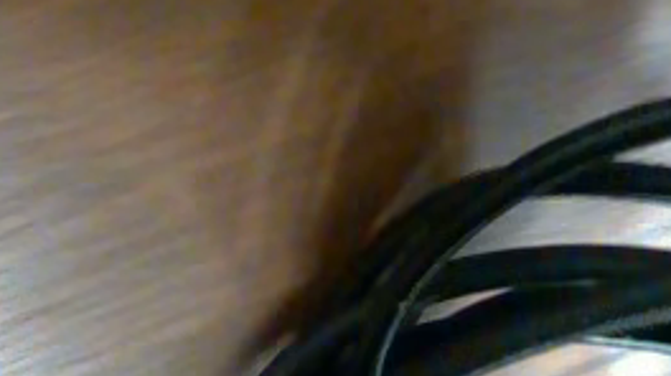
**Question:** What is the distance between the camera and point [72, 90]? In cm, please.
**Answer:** About 7.3 cm.

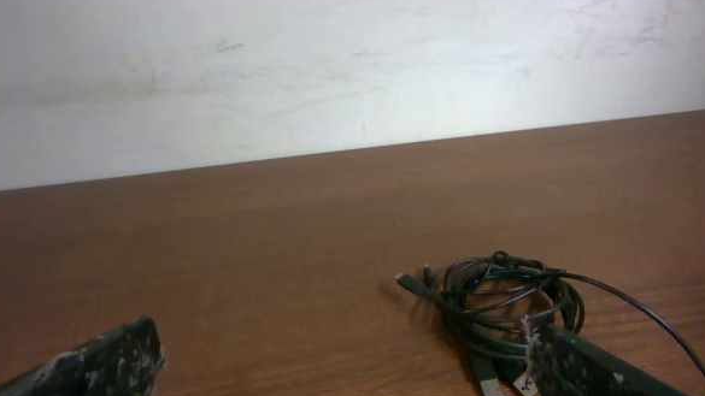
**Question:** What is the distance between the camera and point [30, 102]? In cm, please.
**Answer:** About 53.6 cm.

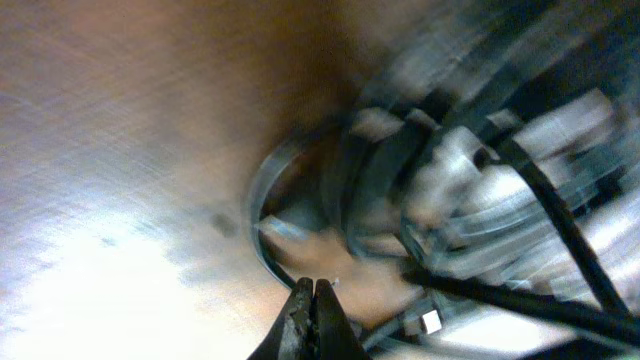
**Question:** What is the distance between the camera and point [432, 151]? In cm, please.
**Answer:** About 8.8 cm.

